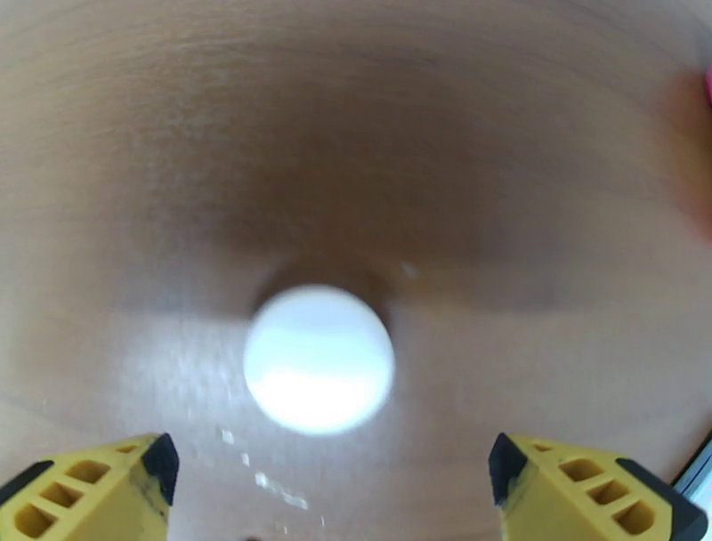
| distance from fingertips to the white round case at (318, 369) | 3.1 cm |
